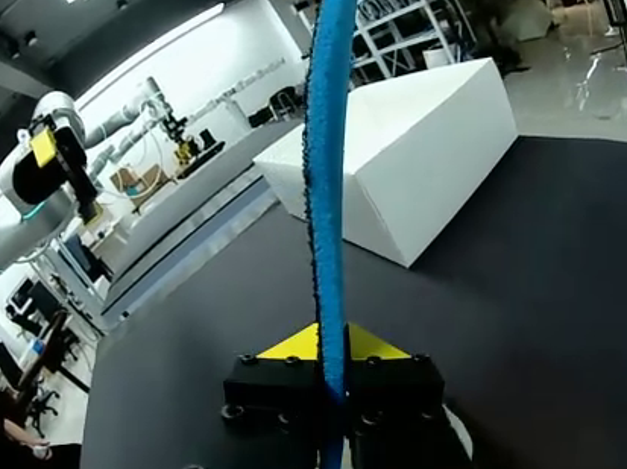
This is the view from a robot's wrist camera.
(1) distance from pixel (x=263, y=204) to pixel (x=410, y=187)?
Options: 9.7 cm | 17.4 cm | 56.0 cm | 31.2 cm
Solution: 56.0 cm
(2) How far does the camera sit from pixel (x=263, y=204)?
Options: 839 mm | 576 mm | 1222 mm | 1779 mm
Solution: 839 mm
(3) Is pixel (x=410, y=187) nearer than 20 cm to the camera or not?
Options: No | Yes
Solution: No
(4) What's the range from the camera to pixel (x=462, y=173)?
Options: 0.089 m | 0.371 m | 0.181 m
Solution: 0.371 m
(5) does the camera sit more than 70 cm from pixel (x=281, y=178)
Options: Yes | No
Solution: No
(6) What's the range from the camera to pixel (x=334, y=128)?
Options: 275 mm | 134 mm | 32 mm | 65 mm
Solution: 65 mm
